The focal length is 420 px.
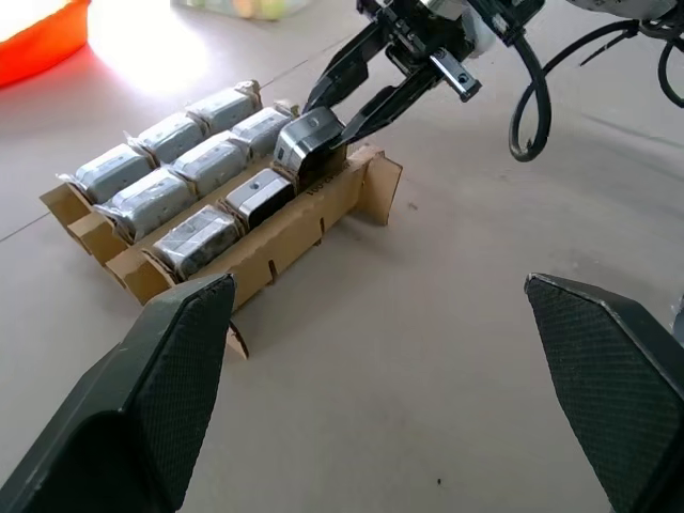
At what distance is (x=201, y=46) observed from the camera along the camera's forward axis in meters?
0.465

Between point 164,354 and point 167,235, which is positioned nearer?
point 164,354

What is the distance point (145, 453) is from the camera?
0.060 meters

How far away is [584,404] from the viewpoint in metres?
0.079

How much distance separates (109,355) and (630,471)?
85mm

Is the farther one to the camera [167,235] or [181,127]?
[181,127]

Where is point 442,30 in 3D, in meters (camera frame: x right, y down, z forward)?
(0.058, -0.131, 0.239)

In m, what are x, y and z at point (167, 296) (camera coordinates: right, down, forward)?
(-0.034, 0.008, 0.081)

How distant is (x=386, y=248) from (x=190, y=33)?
386 mm

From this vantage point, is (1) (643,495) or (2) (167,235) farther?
(2) (167,235)

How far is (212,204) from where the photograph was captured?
0.850 ft

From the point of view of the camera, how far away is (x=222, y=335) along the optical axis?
93mm

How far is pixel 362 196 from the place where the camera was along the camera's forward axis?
0.295 meters

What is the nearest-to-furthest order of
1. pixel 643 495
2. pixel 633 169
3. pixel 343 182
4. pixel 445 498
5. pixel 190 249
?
pixel 643 495
pixel 445 498
pixel 190 249
pixel 343 182
pixel 633 169

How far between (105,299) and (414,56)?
0.778 feet

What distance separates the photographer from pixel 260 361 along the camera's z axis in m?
0.231

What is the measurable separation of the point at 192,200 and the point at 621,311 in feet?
0.786

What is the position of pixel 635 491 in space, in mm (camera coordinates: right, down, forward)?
(46, 37, 65)

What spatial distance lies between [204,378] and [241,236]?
0.560 feet

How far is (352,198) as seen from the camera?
28.8cm

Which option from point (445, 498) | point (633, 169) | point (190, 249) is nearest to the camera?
point (445, 498)

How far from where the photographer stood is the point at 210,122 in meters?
0.300

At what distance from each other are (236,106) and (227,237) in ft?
0.406
